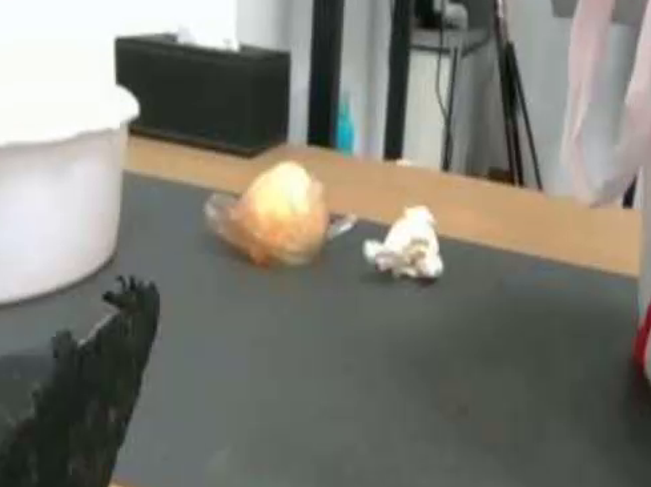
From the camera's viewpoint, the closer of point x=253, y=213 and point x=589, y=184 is point x=589, y=184.
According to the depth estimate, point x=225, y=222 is 54.9 centimeters from the camera.
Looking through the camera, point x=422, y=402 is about 38.6 centimeters away.
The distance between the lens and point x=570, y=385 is 41.3 centimeters.
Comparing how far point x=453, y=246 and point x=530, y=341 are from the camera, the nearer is point x=530, y=341.
